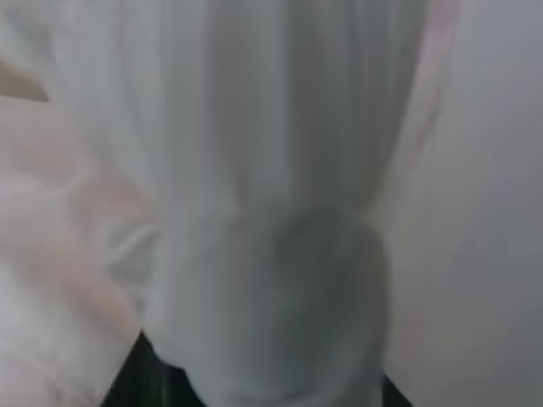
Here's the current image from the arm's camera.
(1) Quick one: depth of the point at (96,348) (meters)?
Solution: ~0.087m
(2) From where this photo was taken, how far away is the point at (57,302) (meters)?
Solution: ~0.093m
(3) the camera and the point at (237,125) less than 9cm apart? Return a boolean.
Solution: true
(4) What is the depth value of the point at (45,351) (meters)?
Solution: ~0.092m
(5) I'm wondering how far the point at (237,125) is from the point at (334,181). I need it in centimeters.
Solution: ~1.1cm
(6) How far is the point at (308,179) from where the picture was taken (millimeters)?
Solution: ~69mm
